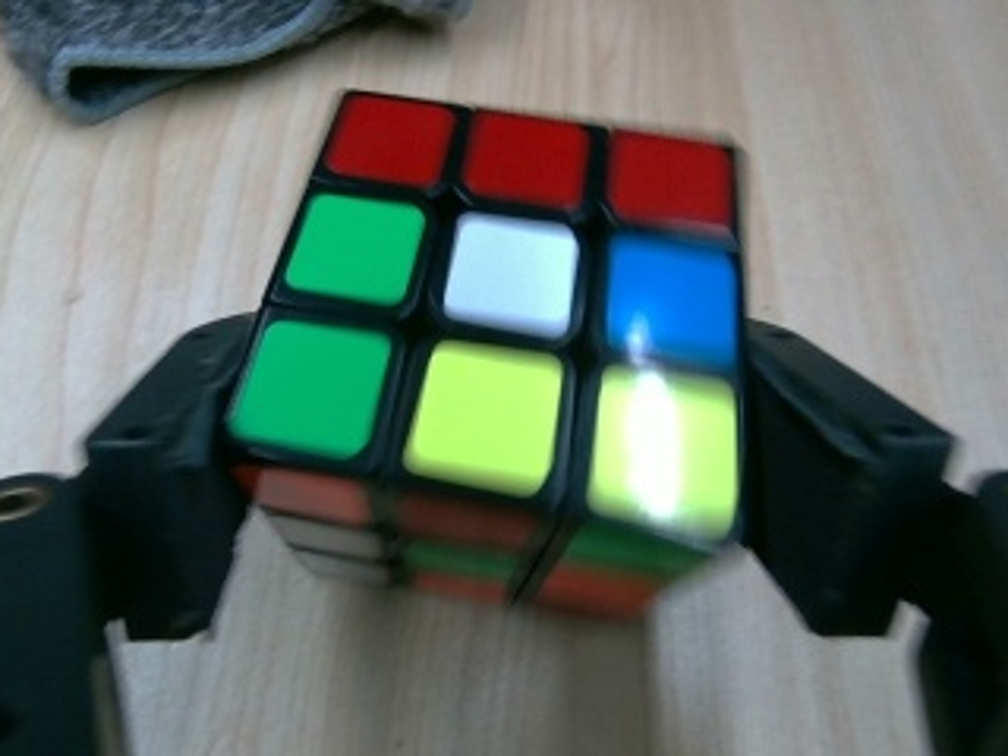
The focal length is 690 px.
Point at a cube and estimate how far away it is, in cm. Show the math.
Location: (486, 433)
Opposite edges: (261, 324), (738, 390)
Apparent span = √((738 - 261)² + (390 - 324)²) = 482 px
Real span ≈ 5.5 cm
Depth = focal length · real span / apparent span = 690 · 5.5 / 482 = 7.9 cm
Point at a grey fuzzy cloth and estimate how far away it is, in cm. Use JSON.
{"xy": [108, 51], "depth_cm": 15.9}
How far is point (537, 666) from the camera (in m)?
0.113
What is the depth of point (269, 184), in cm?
16.3
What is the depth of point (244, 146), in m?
0.169
